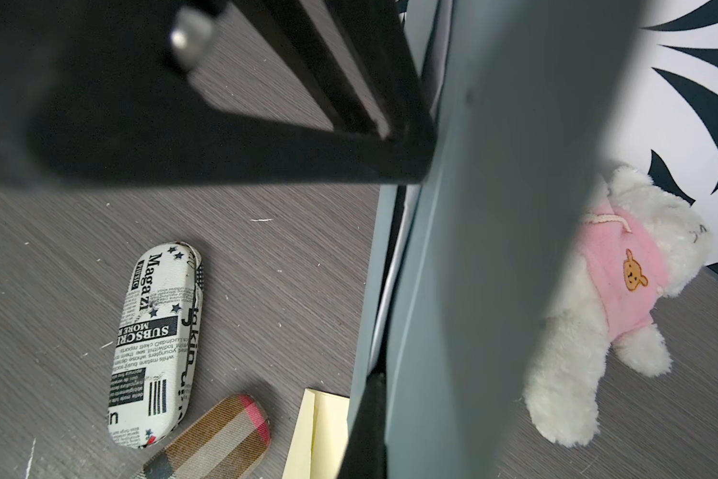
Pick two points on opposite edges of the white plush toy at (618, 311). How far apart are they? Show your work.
Physical size ≈ 27.5 cm
Endpoints: (573, 445), (660, 189)
Size in pixels = √((660 − 573)² + (445 − 189)²) = 270 px
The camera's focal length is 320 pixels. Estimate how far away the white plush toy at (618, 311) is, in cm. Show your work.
Depth = focal length × physical size / size in pixels = 320 × 27.5 / 270 = 32.6 cm
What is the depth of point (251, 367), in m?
0.315
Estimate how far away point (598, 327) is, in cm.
31.0
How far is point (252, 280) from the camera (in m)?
0.346
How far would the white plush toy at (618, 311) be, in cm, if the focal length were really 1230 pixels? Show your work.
Depth = focal length × physical size / size in pixels = 1230 × 27.5 / 270 = 125.3 cm
